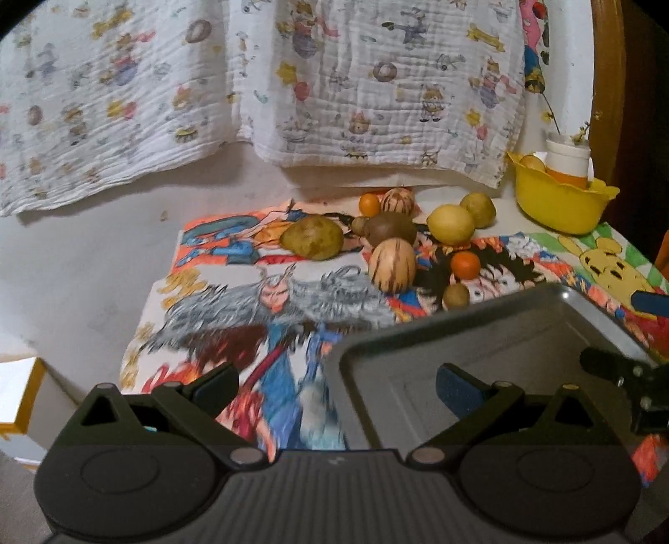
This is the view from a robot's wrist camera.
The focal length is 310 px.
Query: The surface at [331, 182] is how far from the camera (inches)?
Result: 17.6
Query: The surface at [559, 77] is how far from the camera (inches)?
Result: 15.5
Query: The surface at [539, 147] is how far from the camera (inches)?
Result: 19.2
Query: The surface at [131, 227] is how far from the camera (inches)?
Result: 16.9
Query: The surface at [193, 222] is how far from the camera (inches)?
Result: 17.6
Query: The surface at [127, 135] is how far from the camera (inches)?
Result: 13.1
